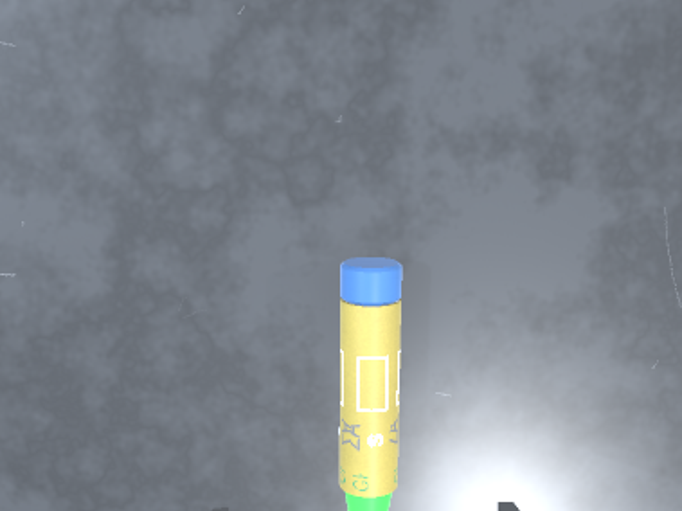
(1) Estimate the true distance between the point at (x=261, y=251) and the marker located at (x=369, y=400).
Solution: About 2.1 inches.
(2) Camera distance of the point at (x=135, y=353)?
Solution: 10.0 inches from the camera.
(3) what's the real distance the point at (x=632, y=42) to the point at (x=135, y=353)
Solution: Straight line: 6.6 inches.
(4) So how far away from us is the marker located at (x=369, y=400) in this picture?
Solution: Depth: 9.4 inches.
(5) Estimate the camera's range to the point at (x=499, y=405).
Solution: 10.2 inches, roughly.
